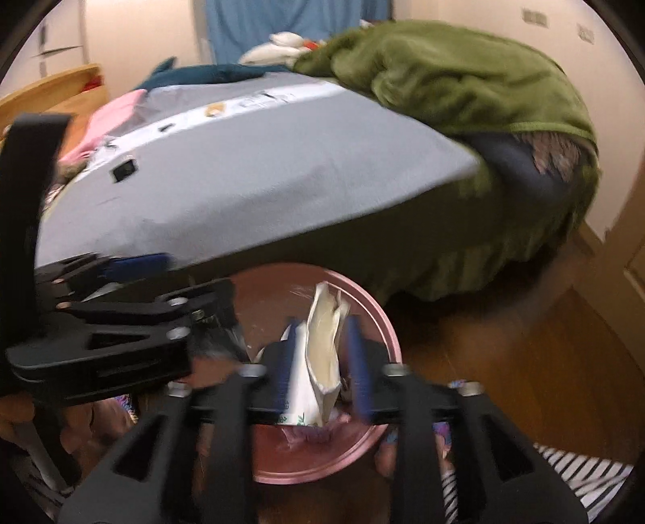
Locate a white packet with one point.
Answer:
(322,350)

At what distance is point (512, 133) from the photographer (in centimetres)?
22.6

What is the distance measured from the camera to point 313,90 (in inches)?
24.66

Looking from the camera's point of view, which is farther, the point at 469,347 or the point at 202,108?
the point at 202,108

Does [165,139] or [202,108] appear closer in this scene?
[165,139]

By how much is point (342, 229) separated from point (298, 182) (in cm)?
6.9

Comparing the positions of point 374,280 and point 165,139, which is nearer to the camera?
point 374,280

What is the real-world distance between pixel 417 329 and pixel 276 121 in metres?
0.536

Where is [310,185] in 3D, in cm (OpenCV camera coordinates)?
(-1.3, -8.4, 25.4)

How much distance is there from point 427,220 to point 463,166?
90 mm

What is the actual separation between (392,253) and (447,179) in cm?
13.5

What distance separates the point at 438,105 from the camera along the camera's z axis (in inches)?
10.97

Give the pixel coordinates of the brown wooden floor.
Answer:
(524, 362)

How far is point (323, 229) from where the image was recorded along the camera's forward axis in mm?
257

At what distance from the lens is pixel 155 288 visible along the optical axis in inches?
10.06

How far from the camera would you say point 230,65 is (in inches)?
39.72

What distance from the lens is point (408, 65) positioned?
0.271 meters

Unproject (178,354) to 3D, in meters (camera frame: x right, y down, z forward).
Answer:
(-0.055, 0.034, 0.078)

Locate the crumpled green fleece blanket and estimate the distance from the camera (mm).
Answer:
[463, 76], 242 mm

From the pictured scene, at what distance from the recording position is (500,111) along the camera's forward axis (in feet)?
0.713
